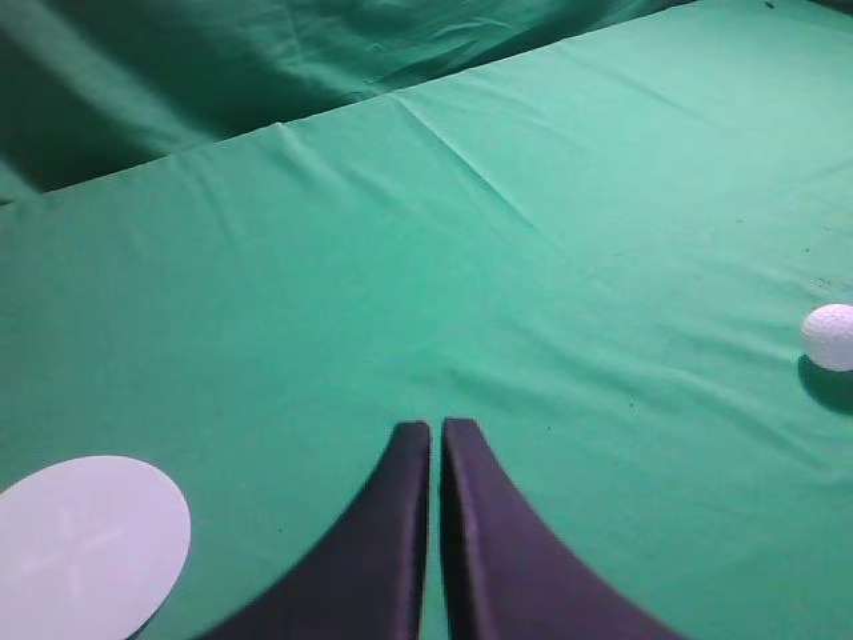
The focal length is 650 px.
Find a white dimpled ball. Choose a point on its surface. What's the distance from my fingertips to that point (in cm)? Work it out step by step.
Where the fingertips would meet: at (439, 470), depth ≈ 12.0 cm
White dimpled ball: at (828, 327), depth ≈ 39.0 cm
Forward = object depth - fingertip depth = 39.0 - 12.0 = 27.0 cm
Right of the fingertips ≈ 23.4 cm
Down from the fingertips ≈ -1.4 cm
Straight-line distance = √(forward² + right² + down²) = √(27.0² + 23.4² + (-1.4)²) = 35.8 cm
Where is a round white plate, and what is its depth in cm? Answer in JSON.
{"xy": [93, 527], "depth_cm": 35.8}
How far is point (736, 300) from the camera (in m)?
0.457
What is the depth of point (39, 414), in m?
0.428
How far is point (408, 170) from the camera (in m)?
0.617
